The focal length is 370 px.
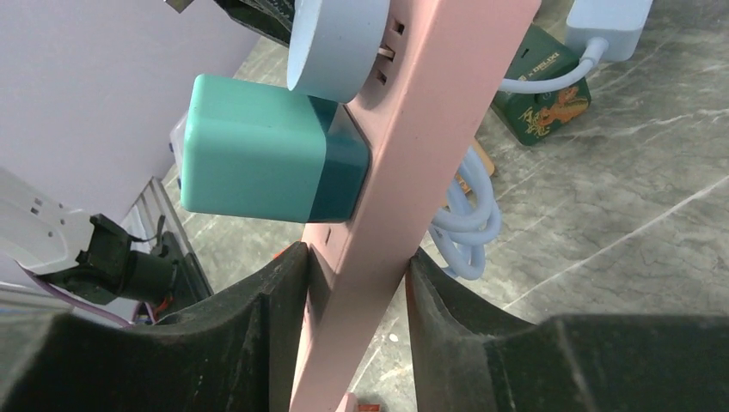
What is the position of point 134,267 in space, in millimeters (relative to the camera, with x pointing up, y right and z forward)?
(-80, -299, 467)

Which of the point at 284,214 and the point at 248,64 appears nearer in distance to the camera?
the point at 284,214

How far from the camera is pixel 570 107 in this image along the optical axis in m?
0.273

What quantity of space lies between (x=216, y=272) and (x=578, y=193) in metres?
0.422

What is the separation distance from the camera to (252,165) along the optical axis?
91mm

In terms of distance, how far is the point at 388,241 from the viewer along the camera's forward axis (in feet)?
0.380

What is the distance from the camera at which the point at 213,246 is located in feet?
1.670

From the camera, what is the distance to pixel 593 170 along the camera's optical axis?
25.8cm

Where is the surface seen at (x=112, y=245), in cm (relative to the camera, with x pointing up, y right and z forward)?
(-4.9, -30.7, 43.8)

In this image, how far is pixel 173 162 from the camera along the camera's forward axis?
0.740m

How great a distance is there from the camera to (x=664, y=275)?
212 mm

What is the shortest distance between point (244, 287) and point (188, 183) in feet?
0.097

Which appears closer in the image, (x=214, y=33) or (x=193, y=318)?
(x=193, y=318)

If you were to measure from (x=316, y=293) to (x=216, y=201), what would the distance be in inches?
2.13

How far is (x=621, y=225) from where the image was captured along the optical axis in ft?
0.772

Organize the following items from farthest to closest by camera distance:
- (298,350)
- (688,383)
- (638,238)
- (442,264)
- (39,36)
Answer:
(39,36)
(442,264)
(638,238)
(298,350)
(688,383)

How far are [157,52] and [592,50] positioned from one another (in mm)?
669

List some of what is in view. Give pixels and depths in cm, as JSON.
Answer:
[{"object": "pink strip", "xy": [421, 163], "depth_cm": 10.3}, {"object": "plug", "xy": [331, 43], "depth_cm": 8.6}, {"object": "teal adapter", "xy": [254, 150], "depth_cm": 9.0}]
